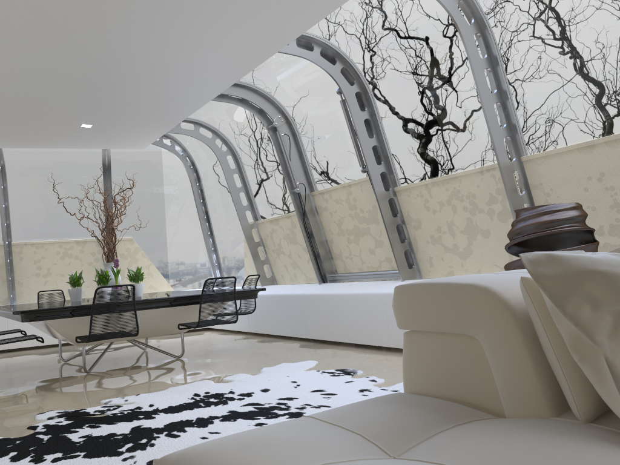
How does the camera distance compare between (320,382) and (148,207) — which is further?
(148,207)

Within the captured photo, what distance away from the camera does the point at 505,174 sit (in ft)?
14.6

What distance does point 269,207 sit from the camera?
8.02m

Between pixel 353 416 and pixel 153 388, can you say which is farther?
pixel 153 388

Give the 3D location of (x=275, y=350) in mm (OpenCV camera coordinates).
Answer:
(-412, 1400, 6350)

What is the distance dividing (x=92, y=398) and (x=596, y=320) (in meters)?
4.16

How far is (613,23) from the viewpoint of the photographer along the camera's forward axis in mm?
3758

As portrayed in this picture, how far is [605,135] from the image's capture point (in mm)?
4026

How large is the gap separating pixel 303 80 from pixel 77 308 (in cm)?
345

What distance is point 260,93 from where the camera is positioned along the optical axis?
22.0ft

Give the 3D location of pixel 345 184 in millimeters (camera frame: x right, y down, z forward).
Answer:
(421, -565, 6387)

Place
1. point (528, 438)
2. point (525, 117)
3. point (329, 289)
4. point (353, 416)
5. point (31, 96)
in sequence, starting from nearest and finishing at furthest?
point (528, 438)
point (353, 416)
point (525, 117)
point (31, 96)
point (329, 289)

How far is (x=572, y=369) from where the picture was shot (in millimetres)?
1412

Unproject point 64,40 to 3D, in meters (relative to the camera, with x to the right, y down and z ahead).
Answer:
(-1.97, -1.54, 4.32)

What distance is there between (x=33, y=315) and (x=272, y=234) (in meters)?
3.91

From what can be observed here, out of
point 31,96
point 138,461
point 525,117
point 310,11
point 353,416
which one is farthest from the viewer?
point 31,96

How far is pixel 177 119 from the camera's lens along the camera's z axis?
6.66 m

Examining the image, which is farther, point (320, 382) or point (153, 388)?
point (153, 388)

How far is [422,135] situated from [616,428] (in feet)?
14.1

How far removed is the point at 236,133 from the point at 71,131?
7.33 feet

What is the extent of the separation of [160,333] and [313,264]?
7.00 ft

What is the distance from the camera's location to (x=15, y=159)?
839 cm

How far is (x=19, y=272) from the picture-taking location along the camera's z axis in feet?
28.7
